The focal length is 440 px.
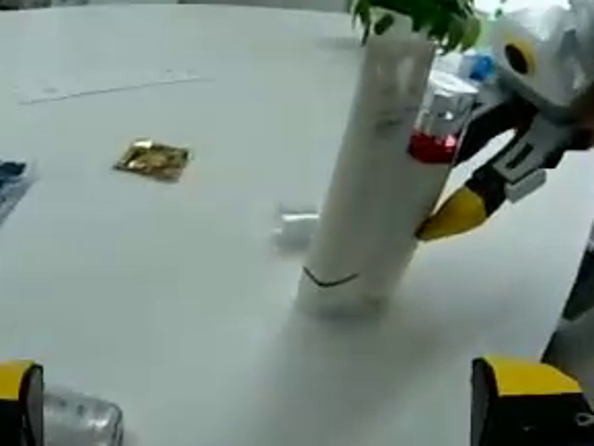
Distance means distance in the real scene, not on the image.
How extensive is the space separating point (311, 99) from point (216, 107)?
0.572 feet

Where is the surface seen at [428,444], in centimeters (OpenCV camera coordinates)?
(8.1, 13.6, 23.3)

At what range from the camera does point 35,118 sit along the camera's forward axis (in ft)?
1.405

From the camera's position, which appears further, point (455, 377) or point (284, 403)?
point (455, 377)

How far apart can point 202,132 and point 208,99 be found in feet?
0.356

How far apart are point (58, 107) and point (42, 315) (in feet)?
1.069

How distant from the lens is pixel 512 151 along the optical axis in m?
0.275

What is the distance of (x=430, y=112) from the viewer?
0.805 feet

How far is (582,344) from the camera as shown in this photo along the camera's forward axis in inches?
11.86

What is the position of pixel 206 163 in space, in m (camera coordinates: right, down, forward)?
(-0.092, -0.060, 0.435)

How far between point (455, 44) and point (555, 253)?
74.2 centimetres

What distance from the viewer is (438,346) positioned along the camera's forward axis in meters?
0.302

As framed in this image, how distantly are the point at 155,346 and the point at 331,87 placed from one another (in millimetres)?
602

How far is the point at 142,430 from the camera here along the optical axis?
20.3cm

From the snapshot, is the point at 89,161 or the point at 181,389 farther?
the point at 89,161

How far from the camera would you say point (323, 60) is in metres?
0.891

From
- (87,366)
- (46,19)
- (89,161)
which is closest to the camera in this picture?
(87,366)

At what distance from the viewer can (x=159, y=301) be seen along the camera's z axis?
279 mm

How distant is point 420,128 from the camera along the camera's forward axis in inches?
9.88

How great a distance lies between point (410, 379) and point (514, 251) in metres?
0.234

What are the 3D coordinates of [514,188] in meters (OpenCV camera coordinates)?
(0.146, -0.019, 0.266)

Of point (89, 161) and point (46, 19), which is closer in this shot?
point (89, 161)

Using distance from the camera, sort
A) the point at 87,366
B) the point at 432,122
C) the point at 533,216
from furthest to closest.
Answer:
the point at 533,216
the point at 432,122
the point at 87,366
